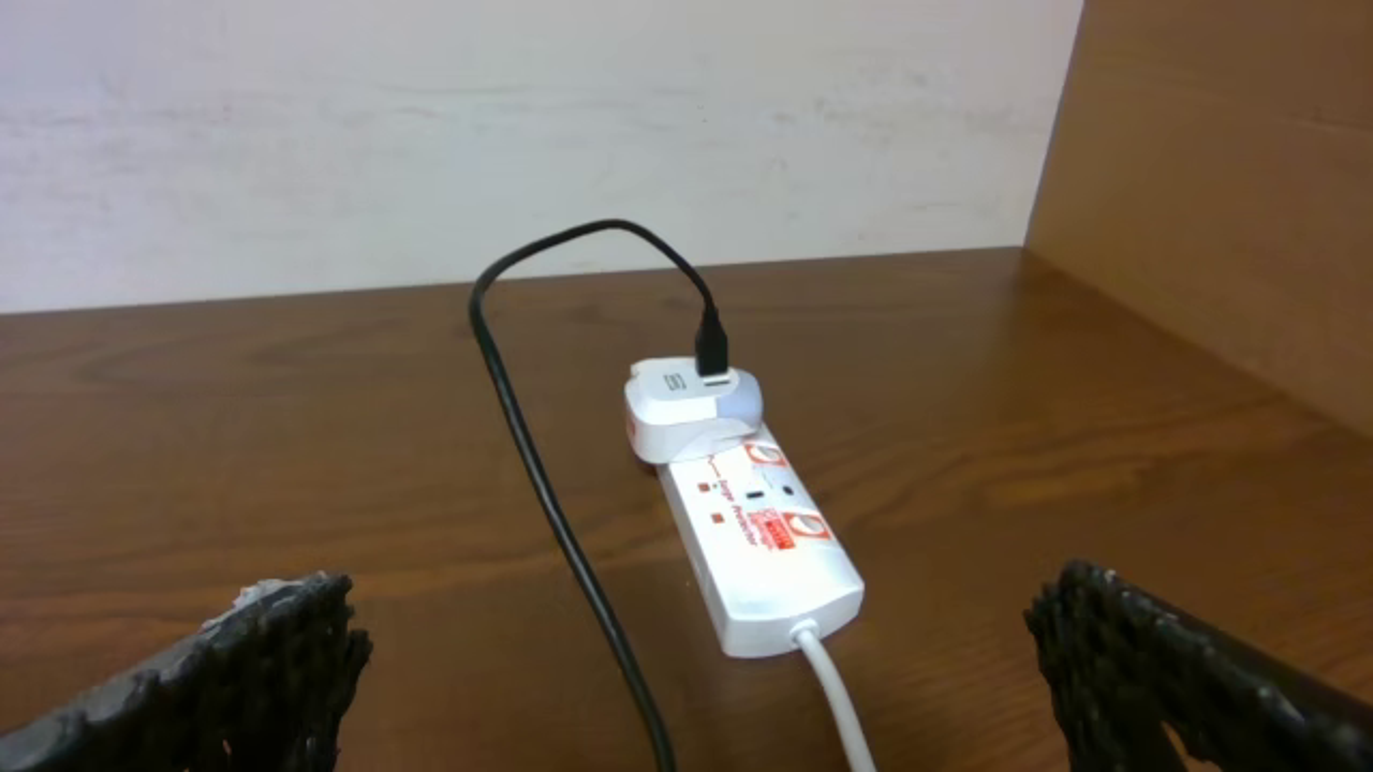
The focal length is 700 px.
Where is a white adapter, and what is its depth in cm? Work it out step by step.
Pixel: (689, 410)
Opposite edges: (627, 411), (760, 411)
Size in pixels = 760 − 627 = 133 px
Actual size ≈ 6.8 cm
Depth = focal length × actual size / size in pixels = 700 × 6.8 / 133 = 35.8 cm
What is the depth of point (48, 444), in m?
0.399
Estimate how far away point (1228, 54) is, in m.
0.492
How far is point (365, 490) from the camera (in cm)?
36.7
